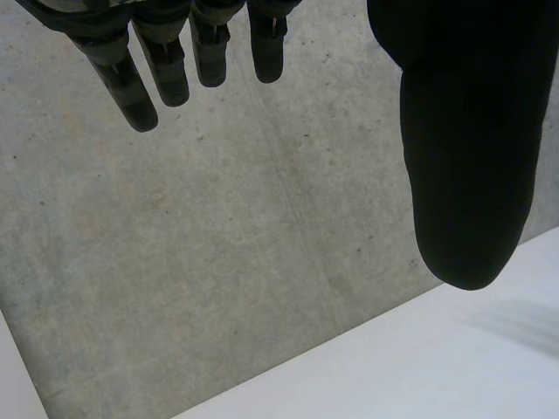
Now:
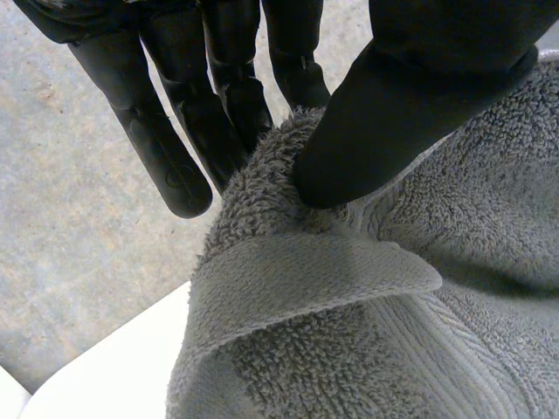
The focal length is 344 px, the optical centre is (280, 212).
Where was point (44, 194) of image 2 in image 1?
[135, 280]
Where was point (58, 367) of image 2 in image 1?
out of view
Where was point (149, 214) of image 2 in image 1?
[218, 312]
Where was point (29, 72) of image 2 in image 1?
[151, 178]
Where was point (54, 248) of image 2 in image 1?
[130, 331]
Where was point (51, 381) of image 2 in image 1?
out of view
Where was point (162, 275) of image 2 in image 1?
[216, 373]
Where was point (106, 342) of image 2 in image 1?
out of view
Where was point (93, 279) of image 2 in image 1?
[155, 366]
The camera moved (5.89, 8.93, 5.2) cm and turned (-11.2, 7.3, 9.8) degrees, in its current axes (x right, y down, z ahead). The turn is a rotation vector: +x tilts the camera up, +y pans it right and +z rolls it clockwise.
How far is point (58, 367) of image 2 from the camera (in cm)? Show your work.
Same point in image 1: out of view, so can't triangulate
Depth by eye: about 61.8 cm
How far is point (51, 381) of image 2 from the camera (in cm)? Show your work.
Same point in image 1: out of view, so can't triangulate
Depth by eye: about 59.1 cm
